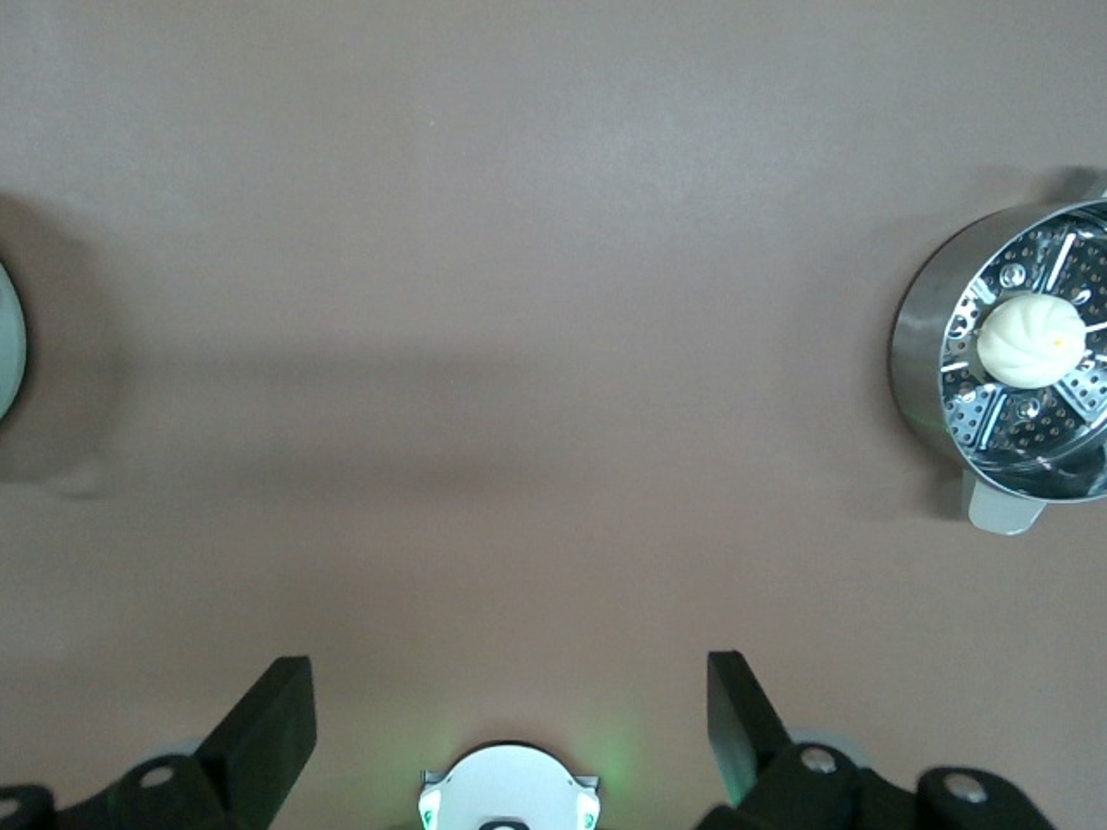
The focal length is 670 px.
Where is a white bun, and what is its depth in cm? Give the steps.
Position in the image: (1028, 336)
Endpoints: (1004, 301), (1057, 380)
Apparent size = √((1057 − 1004)² + (380 − 301)²) = 95 px
Actual size ≈ 7.9 cm
Distance = focal length × actual size / apparent size = 670 × 7.9 / 95 = 55.7 cm
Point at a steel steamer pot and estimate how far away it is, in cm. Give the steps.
Position in the image: (917, 374)
Endpoints: (997, 213), (997, 533)
Apparent size = 533 − 213 = 320 px
Actual size ≈ 26.8 cm
Distance = focal length × actual size / apparent size = 670 × 26.8 / 320 = 56.1 cm
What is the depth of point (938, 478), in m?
0.616
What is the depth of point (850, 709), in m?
0.680
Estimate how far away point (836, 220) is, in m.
0.557
